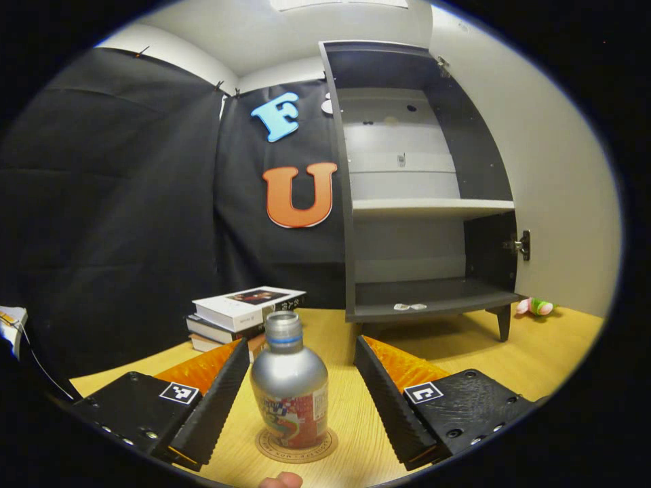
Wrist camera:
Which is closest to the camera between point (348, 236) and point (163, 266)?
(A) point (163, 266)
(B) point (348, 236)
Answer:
(B) point (348, 236)
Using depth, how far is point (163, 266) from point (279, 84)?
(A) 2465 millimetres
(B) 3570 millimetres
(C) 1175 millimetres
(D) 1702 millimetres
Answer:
(C) 1175 millimetres
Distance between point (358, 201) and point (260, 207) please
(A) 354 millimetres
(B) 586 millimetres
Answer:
(B) 586 millimetres
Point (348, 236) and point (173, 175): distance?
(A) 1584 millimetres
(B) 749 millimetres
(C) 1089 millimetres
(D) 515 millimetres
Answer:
(B) 749 millimetres
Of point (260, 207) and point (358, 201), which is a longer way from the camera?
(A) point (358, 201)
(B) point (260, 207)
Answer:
(B) point (260, 207)
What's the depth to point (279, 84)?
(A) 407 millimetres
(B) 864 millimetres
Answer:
(B) 864 millimetres
